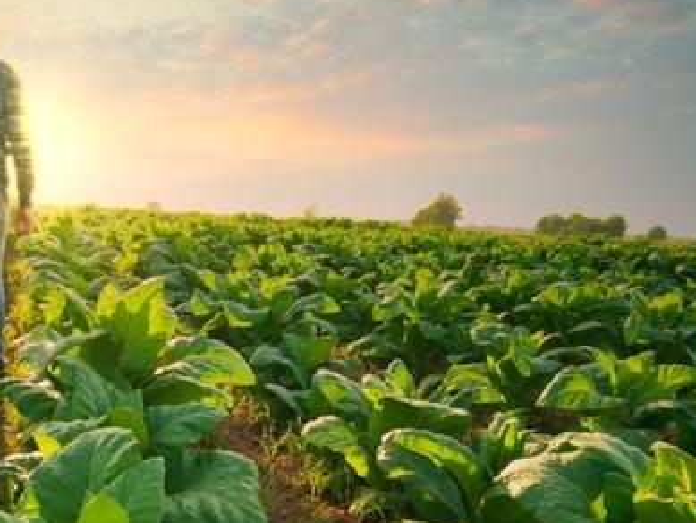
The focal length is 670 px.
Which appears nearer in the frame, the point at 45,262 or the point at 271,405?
the point at 271,405

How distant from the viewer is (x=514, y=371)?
4.49m

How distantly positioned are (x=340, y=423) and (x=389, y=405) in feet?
0.78

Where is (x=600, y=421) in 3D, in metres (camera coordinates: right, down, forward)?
(1.24, 0.83, 3.77)

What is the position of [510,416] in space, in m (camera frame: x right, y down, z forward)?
(0.70, 0.70, 3.23)

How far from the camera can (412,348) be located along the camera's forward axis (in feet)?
19.7

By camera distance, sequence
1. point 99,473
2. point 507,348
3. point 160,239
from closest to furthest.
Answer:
point 99,473 → point 507,348 → point 160,239

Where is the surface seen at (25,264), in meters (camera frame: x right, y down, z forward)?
(-4.14, 0.02, 8.06)

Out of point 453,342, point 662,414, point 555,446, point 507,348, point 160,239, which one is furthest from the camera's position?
point 160,239

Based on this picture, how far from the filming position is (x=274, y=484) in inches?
139

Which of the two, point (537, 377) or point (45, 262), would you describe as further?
point (45, 262)

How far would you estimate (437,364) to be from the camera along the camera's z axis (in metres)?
6.35

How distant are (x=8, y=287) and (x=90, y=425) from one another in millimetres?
7792

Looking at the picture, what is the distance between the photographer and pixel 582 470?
253cm

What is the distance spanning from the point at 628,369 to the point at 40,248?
7.14 meters

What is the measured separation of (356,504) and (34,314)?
4.77m

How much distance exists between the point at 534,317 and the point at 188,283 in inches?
155

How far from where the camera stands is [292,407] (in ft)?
13.6

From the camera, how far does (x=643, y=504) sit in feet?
7.22

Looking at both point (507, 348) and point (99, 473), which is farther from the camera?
point (507, 348)

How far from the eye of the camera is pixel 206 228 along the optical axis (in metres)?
16.3

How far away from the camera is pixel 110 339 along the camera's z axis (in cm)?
307

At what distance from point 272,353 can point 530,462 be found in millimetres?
2233
